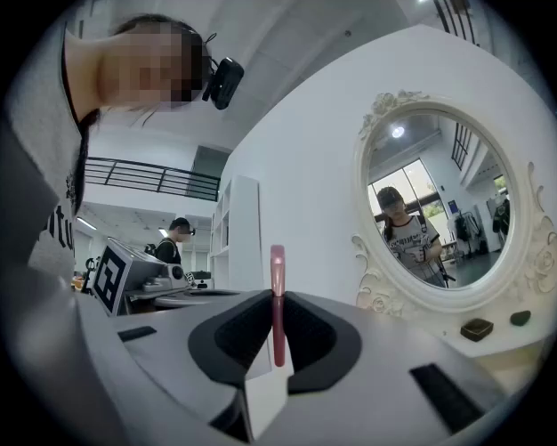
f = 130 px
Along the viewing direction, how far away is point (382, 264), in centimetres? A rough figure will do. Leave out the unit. 32
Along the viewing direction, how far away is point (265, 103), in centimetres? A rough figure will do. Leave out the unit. 298
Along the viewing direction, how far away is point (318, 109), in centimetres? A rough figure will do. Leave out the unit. 65
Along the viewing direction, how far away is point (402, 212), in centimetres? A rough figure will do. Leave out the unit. 32
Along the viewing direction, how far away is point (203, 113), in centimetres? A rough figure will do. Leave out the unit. 289
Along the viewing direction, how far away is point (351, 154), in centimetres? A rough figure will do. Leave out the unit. 46
